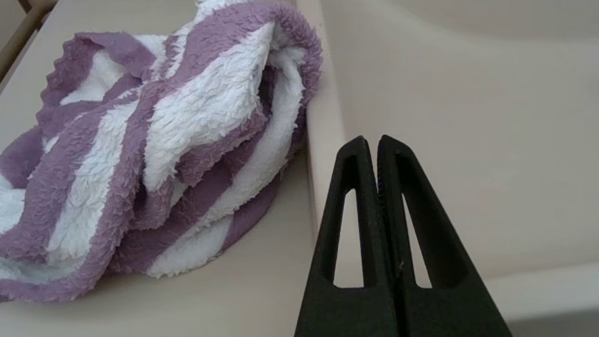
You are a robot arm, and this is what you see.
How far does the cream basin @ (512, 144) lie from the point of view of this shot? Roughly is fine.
0.31 metres.
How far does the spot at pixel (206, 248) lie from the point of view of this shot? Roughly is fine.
0.22 metres.
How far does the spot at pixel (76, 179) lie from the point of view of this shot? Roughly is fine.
0.19 metres.
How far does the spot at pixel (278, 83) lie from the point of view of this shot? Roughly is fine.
0.18 metres.
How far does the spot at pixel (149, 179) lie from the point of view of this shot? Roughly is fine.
0.17 metres.
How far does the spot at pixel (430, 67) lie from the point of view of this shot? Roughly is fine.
0.38 metres.
